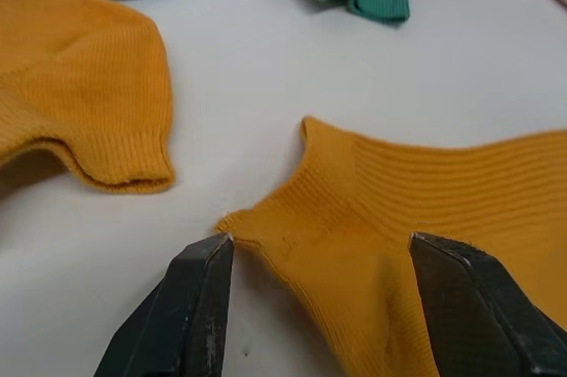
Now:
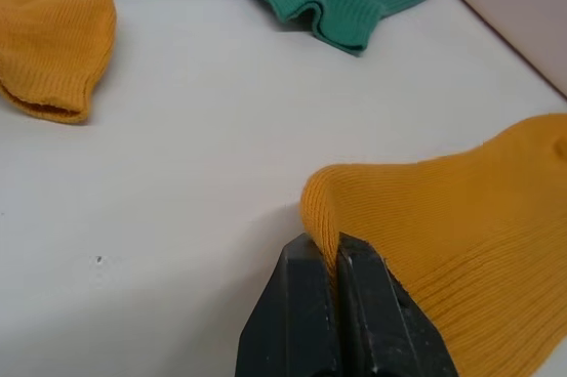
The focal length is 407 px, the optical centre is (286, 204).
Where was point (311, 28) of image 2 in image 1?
[346, 3]
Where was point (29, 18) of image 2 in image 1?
[72, 70]
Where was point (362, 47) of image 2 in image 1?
[404, 18]
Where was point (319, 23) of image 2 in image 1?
out of view
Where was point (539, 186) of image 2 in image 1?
out of view
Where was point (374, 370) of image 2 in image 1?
on the gripper
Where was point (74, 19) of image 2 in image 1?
[121, 60]
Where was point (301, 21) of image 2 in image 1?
out of view
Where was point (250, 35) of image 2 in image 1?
[290, 26]
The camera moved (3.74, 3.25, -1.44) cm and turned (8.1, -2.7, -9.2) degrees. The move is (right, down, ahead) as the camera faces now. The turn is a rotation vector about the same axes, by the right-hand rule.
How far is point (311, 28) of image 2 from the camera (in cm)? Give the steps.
Same point in image 1: (346, 3)
Lens distortion: small
Corrected for the turn = (346, 3) rotated by (-8.1, 2.7, 9.2) degrees = (387, 81)
Parallax in x = 387 - 311 = 76 px
Pixels from centre = 387 - 286 = 101 px
Depth = (focal length * move right - pixels from centre * move ahead) / parallax = (407 * 3.74 - 101 * (-1.44)) / 76 = (1522.18 - (-145.44)) / 76 = 1667.62 / 76 = 21.9 cm
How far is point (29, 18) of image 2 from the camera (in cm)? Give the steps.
Same point in image 1: (72, 70)
Lens distortion: small
Corrected for the turn = (72, 70) rotated by (-8.1, 2.7, 9.2) degrees = (122, 105)
Parallax in x = 122 - 29 = 93 px
Pixels from centre = 122 - 286 = -164 px
Depth = (focal length * move right - pixels from centre * move ahead) / parallax = (407 * 3.74 - (-164) * (-1.44)) / 93 = (1522.18 - 236.16) / 93 = 1286.02 / 93 = 13.8 cm
